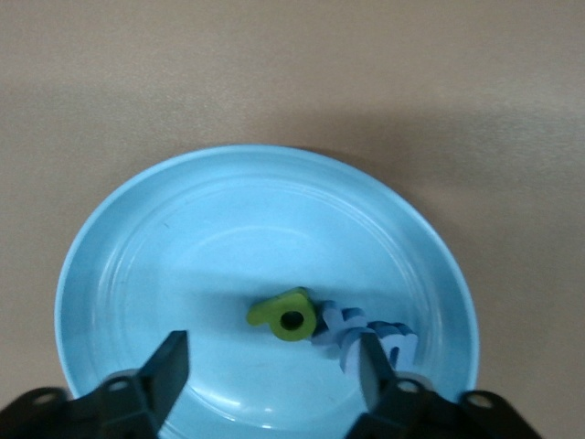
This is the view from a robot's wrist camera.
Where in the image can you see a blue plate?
(228,210)
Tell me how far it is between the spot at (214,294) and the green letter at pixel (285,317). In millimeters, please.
39 mm.
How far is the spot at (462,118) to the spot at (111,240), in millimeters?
172 mm.
